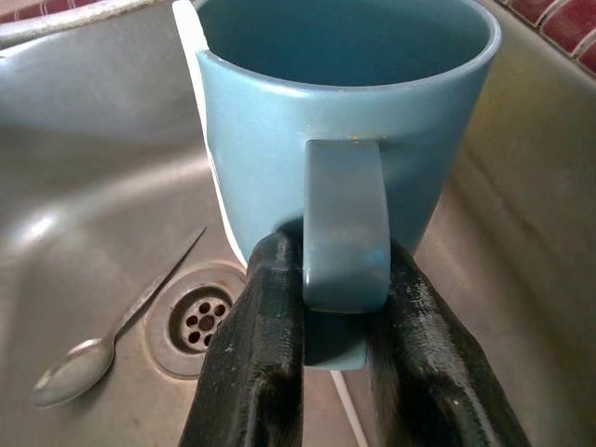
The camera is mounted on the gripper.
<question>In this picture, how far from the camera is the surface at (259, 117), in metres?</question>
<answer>~0.080 m</answer>
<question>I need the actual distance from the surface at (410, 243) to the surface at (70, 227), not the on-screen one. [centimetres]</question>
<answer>~31.8 cm</answer>
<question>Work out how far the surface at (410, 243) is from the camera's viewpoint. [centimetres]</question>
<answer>~12.2 cm</answer>
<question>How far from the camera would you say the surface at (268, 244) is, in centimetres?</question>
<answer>~8.8 cm</answer>
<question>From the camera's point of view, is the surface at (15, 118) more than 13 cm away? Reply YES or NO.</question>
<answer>YES</answer>
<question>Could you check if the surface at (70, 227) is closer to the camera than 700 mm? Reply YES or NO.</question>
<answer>YES</answer>
